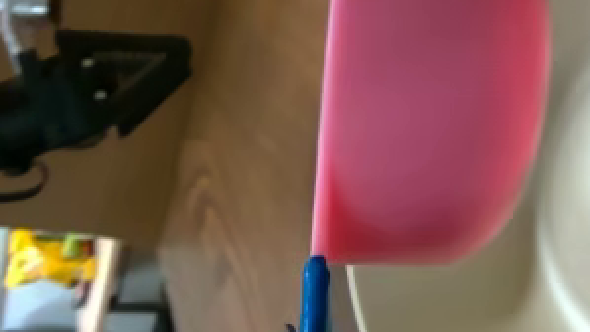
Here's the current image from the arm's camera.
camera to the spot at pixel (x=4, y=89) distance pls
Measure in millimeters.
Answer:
416mm.
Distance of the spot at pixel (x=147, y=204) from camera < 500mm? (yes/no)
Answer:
no
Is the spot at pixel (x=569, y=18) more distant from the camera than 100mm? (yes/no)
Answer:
yes
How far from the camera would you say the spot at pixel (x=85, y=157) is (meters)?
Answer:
0.942m or so.
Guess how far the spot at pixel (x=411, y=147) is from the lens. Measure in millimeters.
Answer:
89mm, roughly.
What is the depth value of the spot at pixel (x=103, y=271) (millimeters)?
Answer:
Looks like 2235mm.
